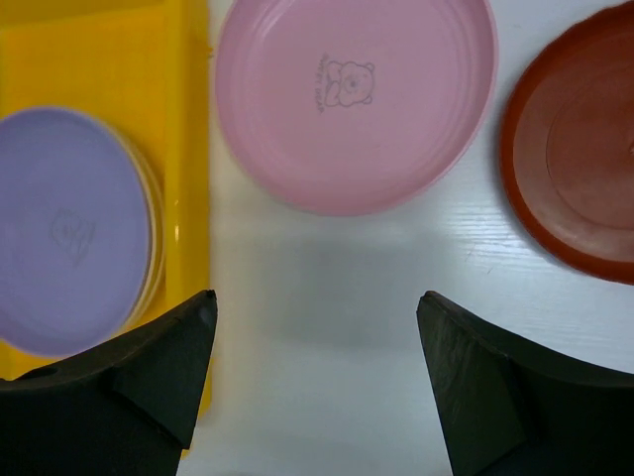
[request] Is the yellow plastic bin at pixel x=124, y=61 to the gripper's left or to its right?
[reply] left
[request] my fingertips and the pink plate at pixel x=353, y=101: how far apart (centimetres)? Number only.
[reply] 18.9
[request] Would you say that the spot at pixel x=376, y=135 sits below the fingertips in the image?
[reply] no
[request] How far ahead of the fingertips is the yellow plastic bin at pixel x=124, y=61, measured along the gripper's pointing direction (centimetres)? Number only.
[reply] 25.5
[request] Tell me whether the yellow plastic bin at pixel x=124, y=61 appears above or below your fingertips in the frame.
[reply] above
